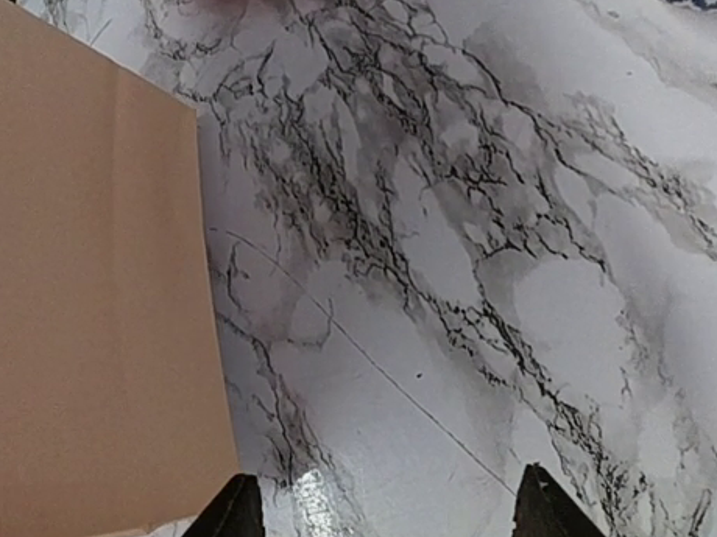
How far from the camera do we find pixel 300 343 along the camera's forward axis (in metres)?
0.247

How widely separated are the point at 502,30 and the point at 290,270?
0.507ft

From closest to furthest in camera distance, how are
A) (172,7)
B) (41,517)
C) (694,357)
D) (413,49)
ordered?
(41,517)
(694,357)
(413,49)
(172,7)

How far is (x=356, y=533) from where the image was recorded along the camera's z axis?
8.78 inches

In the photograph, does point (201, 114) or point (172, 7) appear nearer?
point (201, 114)

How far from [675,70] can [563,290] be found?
4.53 inches

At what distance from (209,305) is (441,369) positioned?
0.111 meters

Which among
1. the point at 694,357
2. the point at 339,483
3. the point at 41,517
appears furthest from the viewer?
the point at 339,483

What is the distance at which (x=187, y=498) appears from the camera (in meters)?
0.199

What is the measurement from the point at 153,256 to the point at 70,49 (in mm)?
94

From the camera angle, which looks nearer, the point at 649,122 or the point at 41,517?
the point at 41,517

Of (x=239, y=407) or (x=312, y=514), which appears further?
(x=239, y=407)

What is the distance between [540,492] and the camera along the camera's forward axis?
8.4 centimetres

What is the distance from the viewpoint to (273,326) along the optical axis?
0.830 feet

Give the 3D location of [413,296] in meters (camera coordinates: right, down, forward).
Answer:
(0.024, 0.012, 0.231)

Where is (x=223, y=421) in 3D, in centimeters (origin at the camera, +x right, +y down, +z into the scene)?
(-6.2, 7.0, 23.5)

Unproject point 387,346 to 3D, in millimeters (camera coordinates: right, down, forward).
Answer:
(12, 34, 232)

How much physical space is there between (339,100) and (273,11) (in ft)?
0.265

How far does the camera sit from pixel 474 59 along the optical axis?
0.238 m

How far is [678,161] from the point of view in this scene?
0.198 meters

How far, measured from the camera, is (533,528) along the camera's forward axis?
8.3 cm

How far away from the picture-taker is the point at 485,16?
239 mm

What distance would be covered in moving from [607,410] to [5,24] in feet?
0.900
